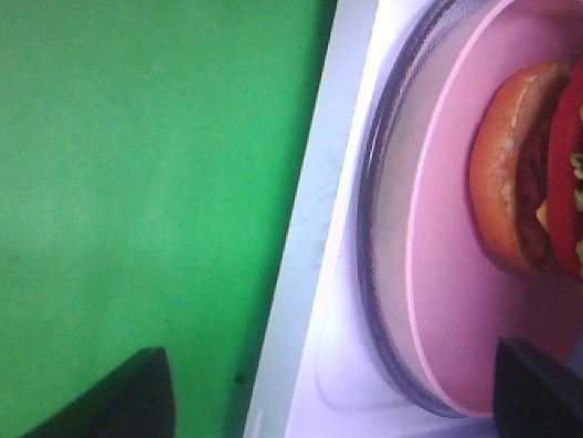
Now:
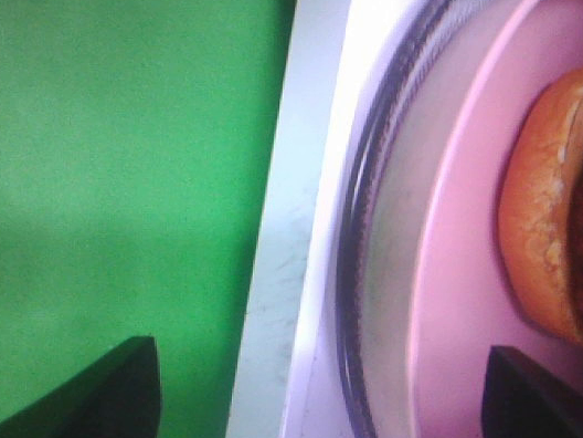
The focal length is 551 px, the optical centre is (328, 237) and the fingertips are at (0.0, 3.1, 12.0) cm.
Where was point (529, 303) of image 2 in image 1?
[488, 232]
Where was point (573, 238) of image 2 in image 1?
[519, 180]
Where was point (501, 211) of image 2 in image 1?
[472, 163]
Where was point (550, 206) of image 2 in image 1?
[504, 157]
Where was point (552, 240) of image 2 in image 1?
[505, 182]
